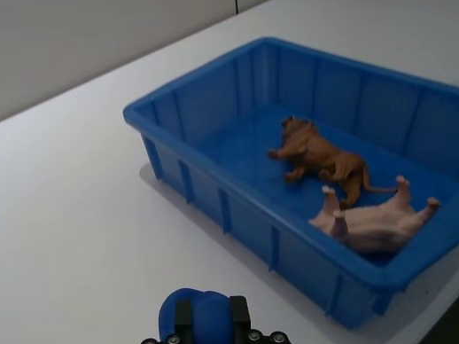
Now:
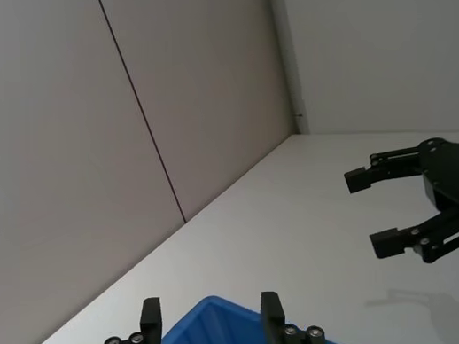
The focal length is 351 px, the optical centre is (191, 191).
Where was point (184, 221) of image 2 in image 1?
[236, 12]
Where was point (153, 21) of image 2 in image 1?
out of view
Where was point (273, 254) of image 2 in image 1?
[329, 47]
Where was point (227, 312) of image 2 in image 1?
[282, 52]
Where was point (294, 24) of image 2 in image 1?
out of view
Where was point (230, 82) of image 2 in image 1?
out of view
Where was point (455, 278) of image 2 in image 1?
out of view
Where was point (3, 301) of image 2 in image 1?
[41, 25]
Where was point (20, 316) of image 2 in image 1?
[57, 50]
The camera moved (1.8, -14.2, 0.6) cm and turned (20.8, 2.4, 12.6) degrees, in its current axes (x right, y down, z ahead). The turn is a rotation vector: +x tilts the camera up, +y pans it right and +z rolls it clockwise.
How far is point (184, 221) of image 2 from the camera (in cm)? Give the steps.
In image 1: (236, 12)
Lens distortion: small
Corrected for the turn = (236, 12) rotated by (-20.8, -2.4, -12.6) degrees = (194, 149)
Shift in y = 149 - 221 = -72 px
Pixels from centre = 149 - 191 = -42 px
Depth = (focal length * move down - pixels from centre * move ahead) / shift = (351 * (-14.2) - (-42) * 0.6) / (-72) = (-4984.2 - (-25.2)) / (-72) = -4959 / (-72) = 68.9 cm
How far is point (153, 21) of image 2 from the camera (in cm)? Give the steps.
In image 1: out of view, so can't triangulate
Depth ~ 59.5 cm
